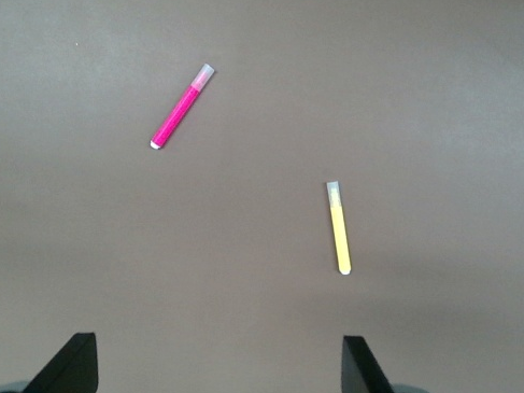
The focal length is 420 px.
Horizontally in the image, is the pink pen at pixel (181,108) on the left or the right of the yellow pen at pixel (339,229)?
Left

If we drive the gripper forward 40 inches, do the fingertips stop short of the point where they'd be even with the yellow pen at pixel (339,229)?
Nope

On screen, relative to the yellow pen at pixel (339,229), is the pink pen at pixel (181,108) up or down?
Up

